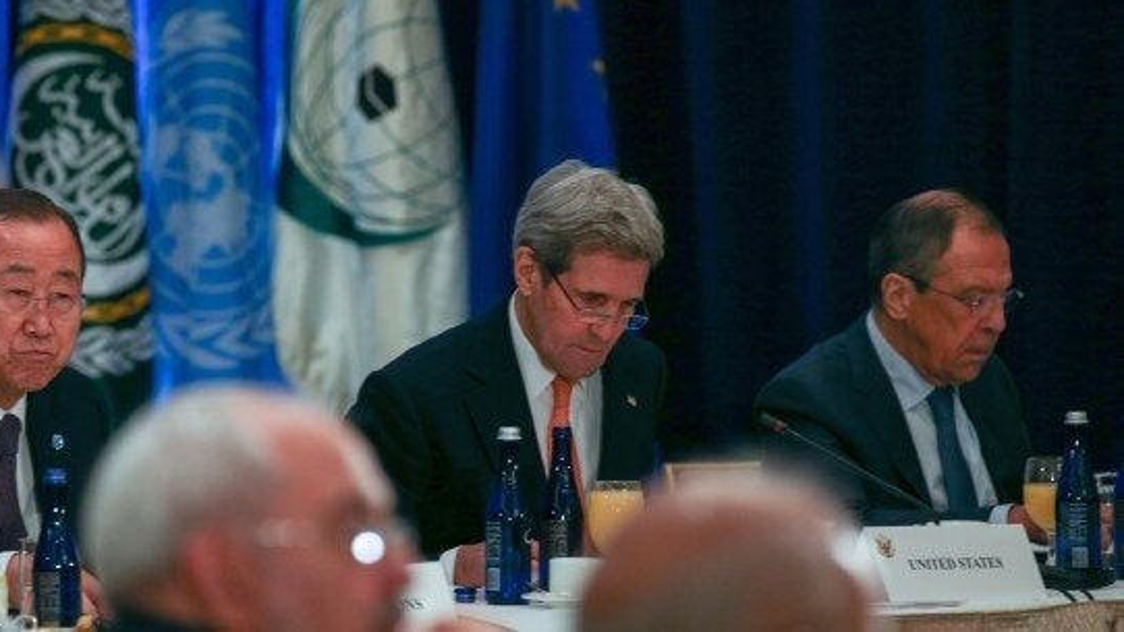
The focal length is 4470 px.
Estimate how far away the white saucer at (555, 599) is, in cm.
792.6
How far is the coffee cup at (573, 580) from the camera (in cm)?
797.3
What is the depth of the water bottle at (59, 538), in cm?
712.5
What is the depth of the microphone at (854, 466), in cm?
950.8
